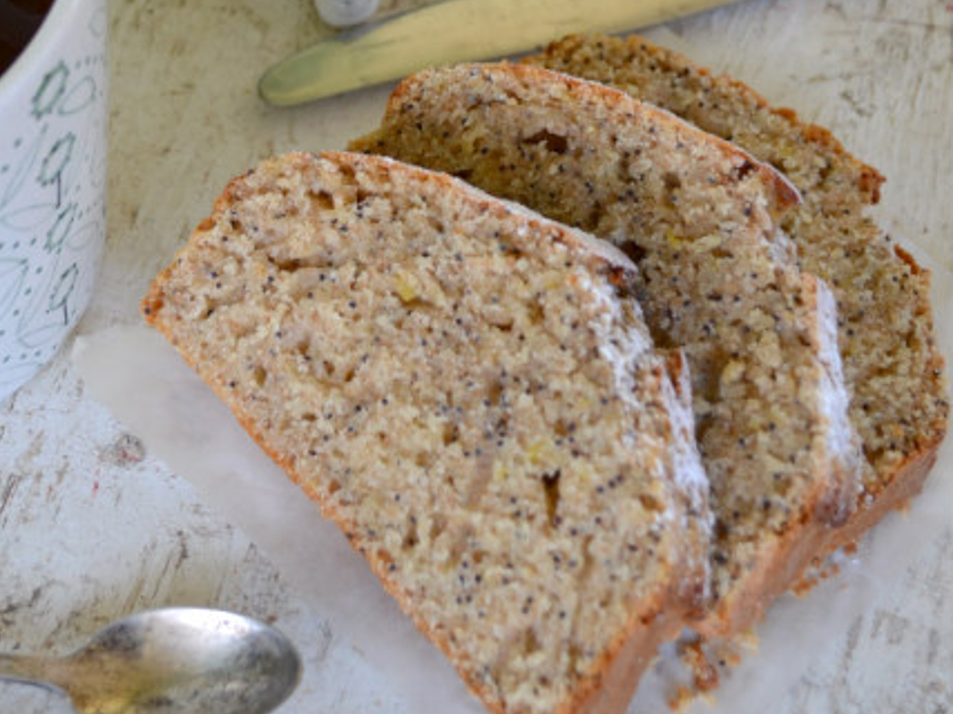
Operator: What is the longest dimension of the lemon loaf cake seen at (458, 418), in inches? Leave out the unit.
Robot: 4.1
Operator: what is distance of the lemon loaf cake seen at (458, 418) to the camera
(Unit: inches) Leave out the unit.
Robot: 15.6
